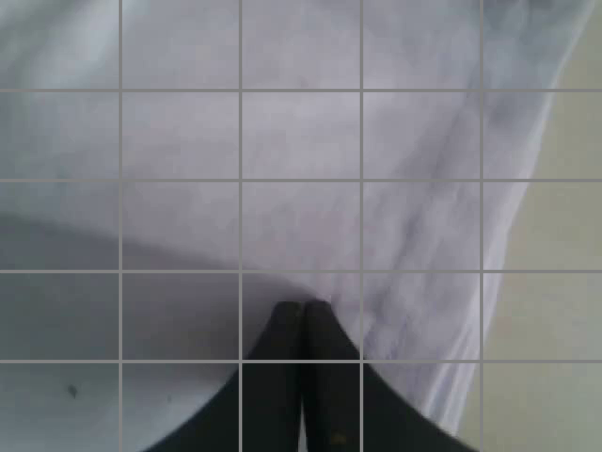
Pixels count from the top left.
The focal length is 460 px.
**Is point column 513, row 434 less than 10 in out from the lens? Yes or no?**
yes

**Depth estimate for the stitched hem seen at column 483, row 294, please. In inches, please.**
5.1 in

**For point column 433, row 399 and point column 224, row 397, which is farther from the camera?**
point column 433, row 399

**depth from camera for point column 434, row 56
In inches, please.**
4.8 in

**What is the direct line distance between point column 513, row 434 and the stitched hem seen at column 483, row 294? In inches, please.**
1.6 in

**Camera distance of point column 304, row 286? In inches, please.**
4.7 in

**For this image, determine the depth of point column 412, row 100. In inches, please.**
4.8 in

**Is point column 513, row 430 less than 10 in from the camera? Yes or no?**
yes

